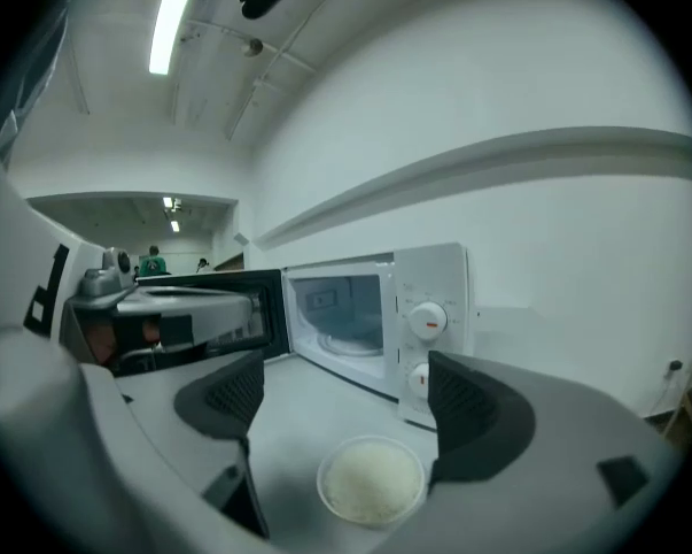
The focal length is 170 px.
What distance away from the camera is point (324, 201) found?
3.808 feet

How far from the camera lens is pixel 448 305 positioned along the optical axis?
0.165m

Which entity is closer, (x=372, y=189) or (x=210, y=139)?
(x=372, y=189)

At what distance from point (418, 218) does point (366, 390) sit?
2.828ft

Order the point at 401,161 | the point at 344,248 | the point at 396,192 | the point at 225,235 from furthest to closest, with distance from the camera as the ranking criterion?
1. the point at 225,235
2. the point at 344,248
3. the point at 396,192
4. the point at 401,161

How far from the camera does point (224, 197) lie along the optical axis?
78.53 inches

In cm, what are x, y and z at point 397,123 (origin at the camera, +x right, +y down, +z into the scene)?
(28.0, -81.8, 72.0)

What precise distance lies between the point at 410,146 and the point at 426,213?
0.353 meters

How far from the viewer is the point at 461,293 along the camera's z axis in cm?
15.5

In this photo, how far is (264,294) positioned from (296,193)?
49.73 inches

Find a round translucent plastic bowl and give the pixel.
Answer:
[372, 481]

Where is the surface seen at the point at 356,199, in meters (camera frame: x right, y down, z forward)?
(0.072, -0.535, 1.130)

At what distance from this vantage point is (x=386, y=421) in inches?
8.76

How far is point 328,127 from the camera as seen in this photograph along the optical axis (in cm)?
105.3

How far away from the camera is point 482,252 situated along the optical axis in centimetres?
68.2

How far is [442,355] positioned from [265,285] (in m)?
0.423

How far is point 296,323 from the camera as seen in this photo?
462 mm

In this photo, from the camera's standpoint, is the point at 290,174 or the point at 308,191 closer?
the point at 308,191
